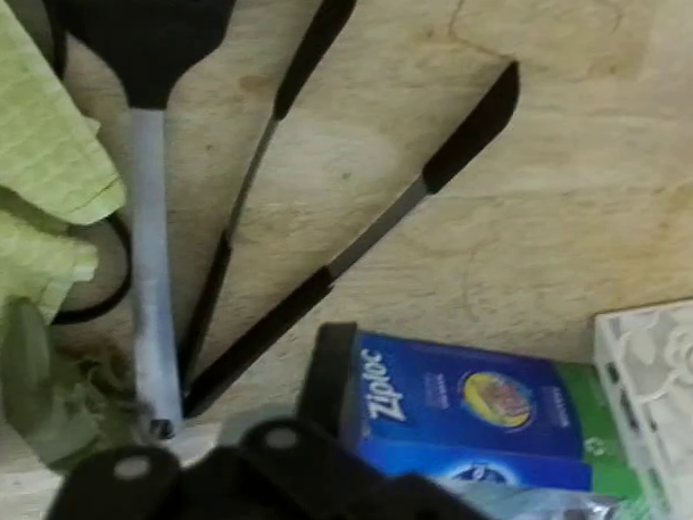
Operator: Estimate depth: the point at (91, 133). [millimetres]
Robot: About 372 mm.
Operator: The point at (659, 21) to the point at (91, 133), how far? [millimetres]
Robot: About 256 mm.
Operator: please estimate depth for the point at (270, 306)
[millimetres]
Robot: About 461 mm.
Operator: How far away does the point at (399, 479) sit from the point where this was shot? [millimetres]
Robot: About 98 mm.
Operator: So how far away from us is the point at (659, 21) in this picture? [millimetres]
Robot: About 364 mm.
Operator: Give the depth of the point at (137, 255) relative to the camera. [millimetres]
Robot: About 395 mm.
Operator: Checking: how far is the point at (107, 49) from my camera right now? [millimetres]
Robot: About 359 mm.
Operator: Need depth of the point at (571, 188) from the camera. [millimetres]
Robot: About 421 mm.
